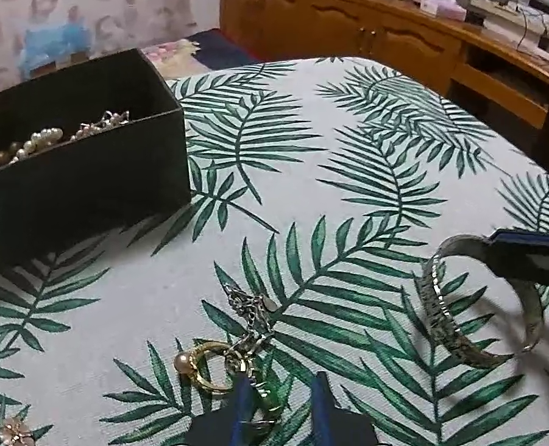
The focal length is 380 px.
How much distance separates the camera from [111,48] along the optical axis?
1.75 metres

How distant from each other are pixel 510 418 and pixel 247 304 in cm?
12.5

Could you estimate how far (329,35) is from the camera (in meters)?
1.47

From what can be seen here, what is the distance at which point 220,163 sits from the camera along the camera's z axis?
0.23 meters

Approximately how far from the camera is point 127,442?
0.11 metres

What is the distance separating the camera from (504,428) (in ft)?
0.38

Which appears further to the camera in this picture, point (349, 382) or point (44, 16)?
point (44, 16)

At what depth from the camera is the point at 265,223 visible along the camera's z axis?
7.51 inches

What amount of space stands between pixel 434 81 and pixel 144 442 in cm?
136.1

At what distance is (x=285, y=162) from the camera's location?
0.23m

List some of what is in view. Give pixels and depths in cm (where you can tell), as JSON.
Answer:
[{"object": "green pendant", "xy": [267, 400], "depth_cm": 12.3}, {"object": "gold ring", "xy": [209, 367]}]

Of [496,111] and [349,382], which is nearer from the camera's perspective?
[349,382]

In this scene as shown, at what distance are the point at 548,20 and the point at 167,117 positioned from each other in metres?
1.63

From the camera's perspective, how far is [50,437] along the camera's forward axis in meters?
0.10

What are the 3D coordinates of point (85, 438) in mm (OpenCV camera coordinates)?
(-70, 74, 105)

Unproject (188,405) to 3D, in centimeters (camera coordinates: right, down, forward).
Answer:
(-3.1, 6.4, 12.0)

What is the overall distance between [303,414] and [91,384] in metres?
0.08

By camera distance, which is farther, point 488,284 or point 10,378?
point 488,284
